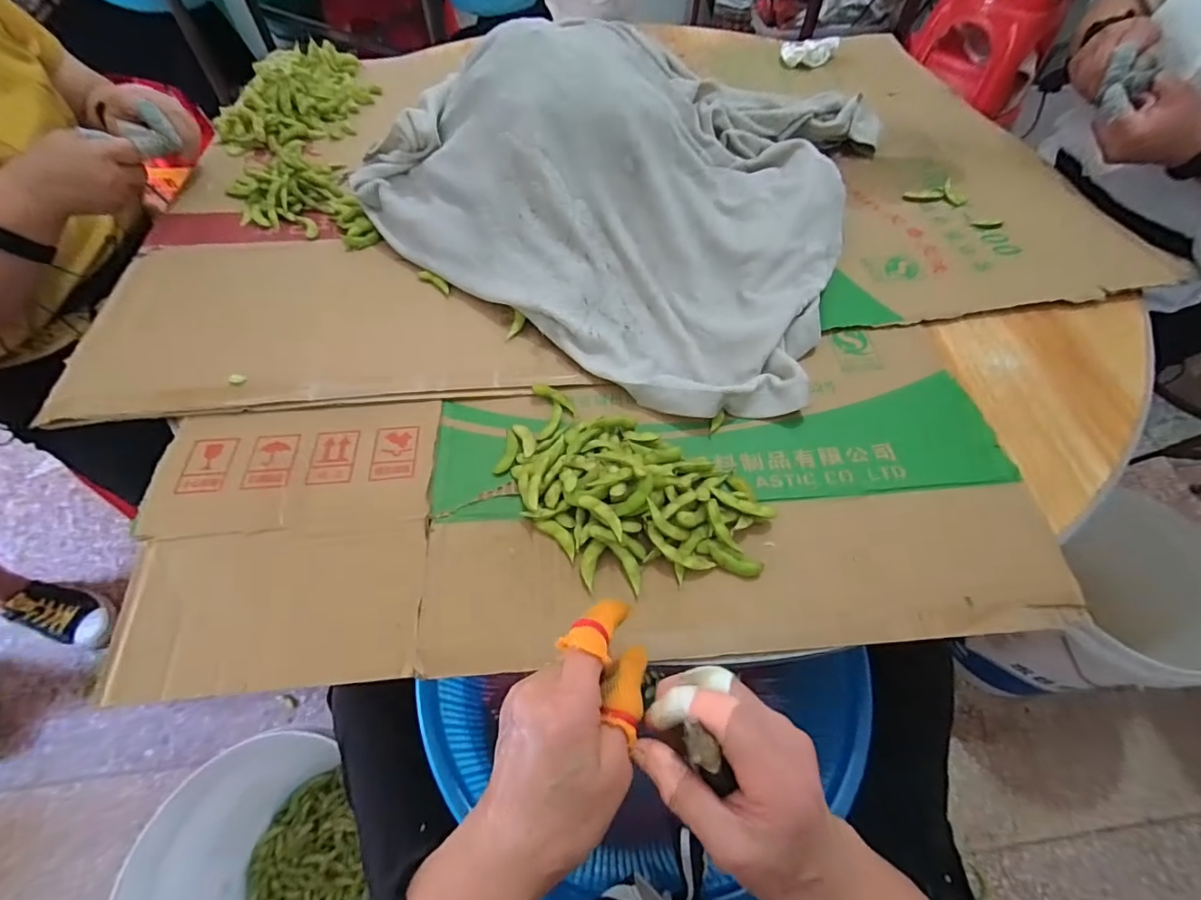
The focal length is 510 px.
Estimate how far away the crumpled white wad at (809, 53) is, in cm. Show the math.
Endpoints: (779, 53), (838, 47)
Actual size ≈ 10.1 cm
Size in the image = √((838 − 779)² + (53 − 47)²) = 59 px
Distance from the camera = focal length × actual size / size in the image = 510 × 10.1 / 59 = 87.3 cm
